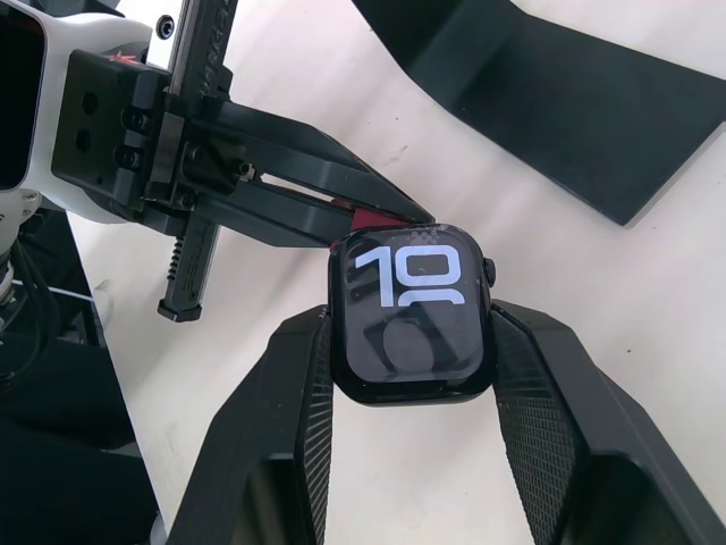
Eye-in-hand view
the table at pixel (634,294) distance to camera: 15.4 centimetres.
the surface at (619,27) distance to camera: 18.6 centimetres.
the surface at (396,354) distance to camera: 8.9 centimetres.
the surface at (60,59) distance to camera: 11.5 centimetres.
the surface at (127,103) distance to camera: 11.4 centimetres.
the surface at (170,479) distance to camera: 25.6 centimetres.
